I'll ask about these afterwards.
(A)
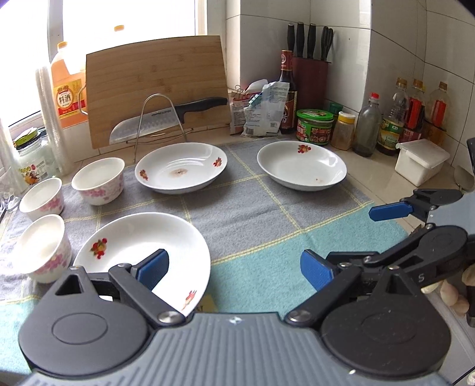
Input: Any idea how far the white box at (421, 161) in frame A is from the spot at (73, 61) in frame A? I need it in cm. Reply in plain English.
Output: About 90.6cm.
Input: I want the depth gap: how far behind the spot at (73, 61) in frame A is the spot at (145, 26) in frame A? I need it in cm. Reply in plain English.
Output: The spot at (145, 26) in frame A sits 9.7cm further back.
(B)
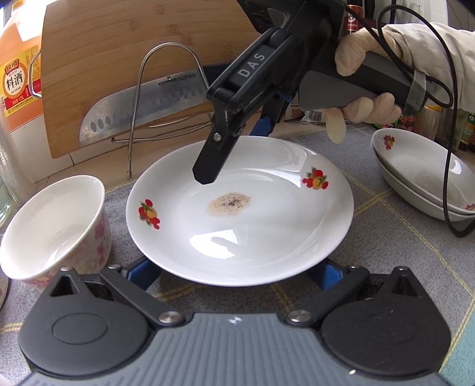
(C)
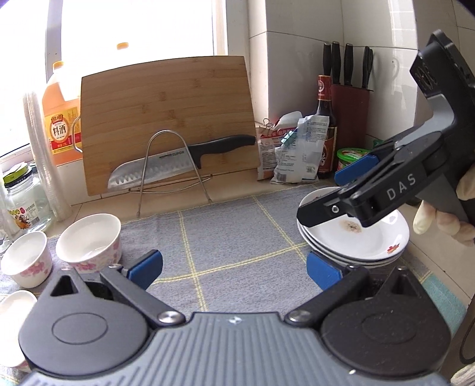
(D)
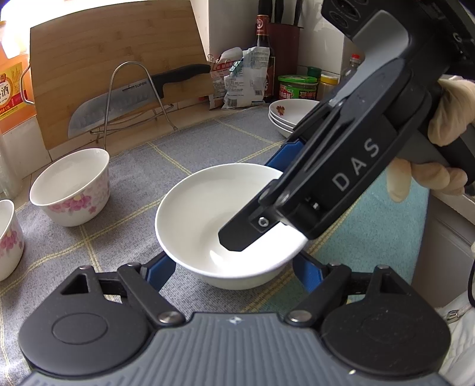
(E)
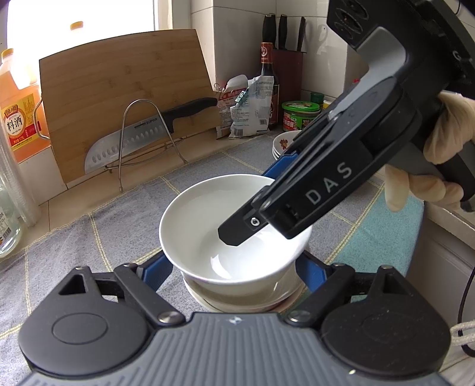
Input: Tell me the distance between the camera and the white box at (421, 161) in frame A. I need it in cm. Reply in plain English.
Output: Looks like 37.0cm.
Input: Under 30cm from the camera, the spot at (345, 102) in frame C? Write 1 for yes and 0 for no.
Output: 0
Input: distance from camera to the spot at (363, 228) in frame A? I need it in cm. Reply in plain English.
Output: I'd estimate 31.6cm.
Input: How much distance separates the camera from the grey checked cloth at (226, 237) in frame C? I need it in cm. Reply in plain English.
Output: Around 34.4cm.
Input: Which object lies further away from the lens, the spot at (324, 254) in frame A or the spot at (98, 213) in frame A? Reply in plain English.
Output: That would be the spot at (98, 213) in frame A.
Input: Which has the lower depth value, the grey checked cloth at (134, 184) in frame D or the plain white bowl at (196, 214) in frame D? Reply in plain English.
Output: The plain white bowl is closer.
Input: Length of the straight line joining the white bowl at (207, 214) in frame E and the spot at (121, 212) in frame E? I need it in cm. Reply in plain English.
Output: It's about 20.7cm.
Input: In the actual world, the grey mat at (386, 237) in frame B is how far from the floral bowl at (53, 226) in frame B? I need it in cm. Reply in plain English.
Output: Just about 30.2cm.
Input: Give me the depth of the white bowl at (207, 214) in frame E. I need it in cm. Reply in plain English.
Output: Maybe 19.0cm.
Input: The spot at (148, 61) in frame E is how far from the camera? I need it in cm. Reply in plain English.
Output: I'd estimate 35.9cm.
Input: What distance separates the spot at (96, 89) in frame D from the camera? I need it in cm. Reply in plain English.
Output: Its depth is about 28.8cm.
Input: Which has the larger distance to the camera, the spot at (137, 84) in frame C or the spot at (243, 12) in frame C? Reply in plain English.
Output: It would be the spot at (243, 12) in frame C.
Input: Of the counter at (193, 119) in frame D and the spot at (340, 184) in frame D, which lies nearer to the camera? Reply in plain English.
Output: That's the spot at (340, 184) in frame D.
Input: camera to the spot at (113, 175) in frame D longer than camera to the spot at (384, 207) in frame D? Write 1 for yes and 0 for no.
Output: 1
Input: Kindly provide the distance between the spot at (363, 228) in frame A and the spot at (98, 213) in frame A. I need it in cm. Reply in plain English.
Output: They're about 45.7cm apart.
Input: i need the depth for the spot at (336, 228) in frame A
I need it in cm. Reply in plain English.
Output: Approximately 31.7cm.
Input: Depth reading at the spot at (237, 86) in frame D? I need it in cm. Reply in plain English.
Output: 47.2cm from the camera.
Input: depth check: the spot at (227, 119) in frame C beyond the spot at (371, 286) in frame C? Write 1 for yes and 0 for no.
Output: 1
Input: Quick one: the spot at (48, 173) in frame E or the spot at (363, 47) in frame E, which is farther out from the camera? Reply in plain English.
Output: That would be the spot at (48, 173) in frame E.
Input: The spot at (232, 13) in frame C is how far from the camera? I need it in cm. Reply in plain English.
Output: About 44.5cm.
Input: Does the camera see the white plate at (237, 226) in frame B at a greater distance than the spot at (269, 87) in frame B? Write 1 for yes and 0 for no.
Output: 1
